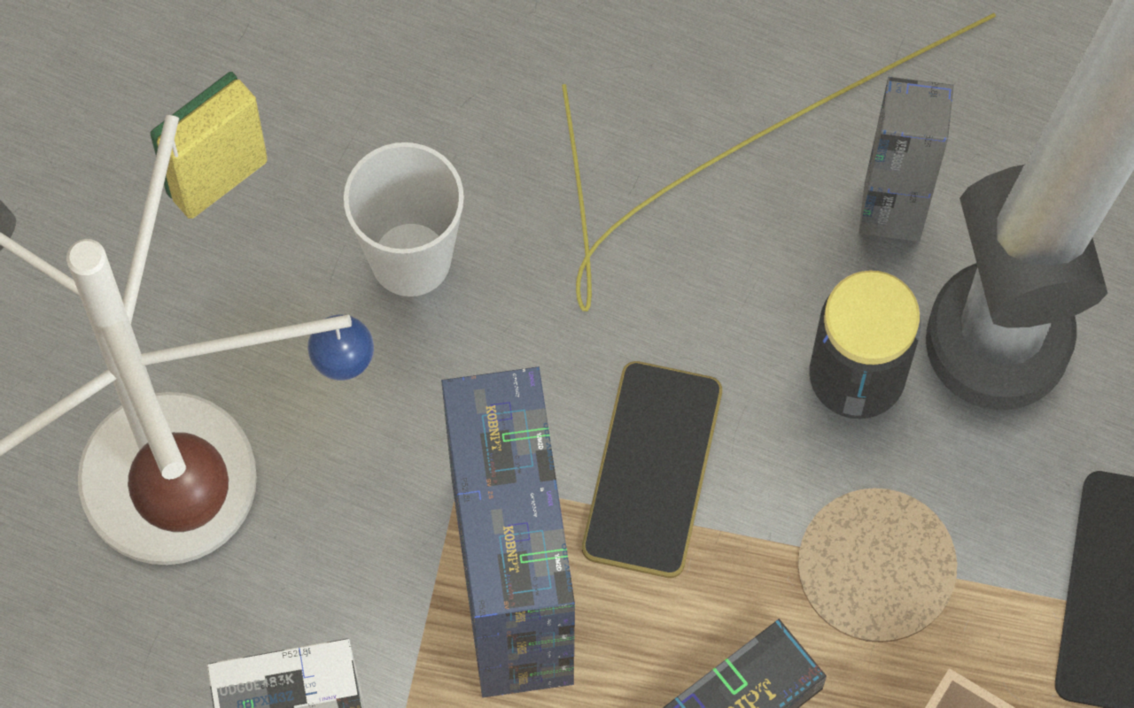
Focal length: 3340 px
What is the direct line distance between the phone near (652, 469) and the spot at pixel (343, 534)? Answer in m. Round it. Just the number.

0.2

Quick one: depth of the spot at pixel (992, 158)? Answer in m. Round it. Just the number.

2.3

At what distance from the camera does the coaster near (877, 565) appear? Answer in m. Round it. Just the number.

2.2

